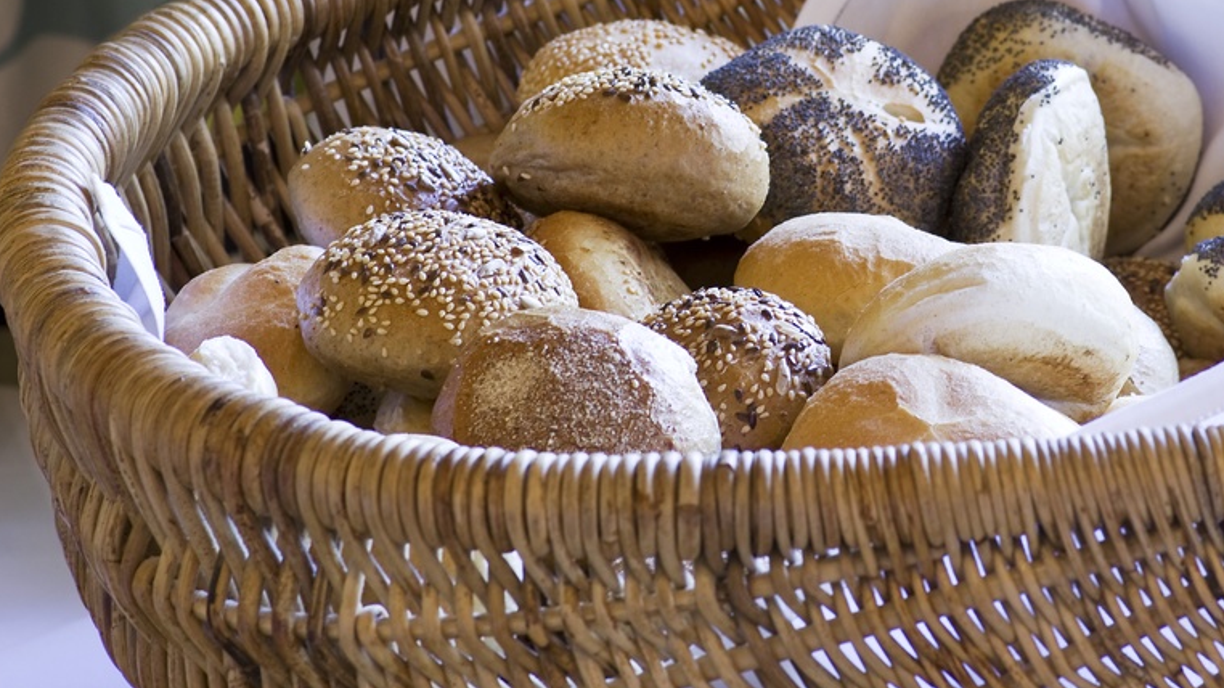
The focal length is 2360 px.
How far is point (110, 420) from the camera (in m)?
0.646
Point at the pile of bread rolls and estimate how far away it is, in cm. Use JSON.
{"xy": [789, 243], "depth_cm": 81.3}
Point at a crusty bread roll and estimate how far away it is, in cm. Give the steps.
Location: (1012, 320)
Edge pixels: (871, 303), (1139, 341)
Apparent span = √((1139 − 871)² + (341 − 303)²) = 271 px
Real span ≈ 8.6 cm
Depth = focal length × real span ÷ apparent span = 2360 × 8.6 ÷ 271 = 74.9 cm
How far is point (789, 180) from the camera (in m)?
0.874
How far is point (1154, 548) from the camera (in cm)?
60.8
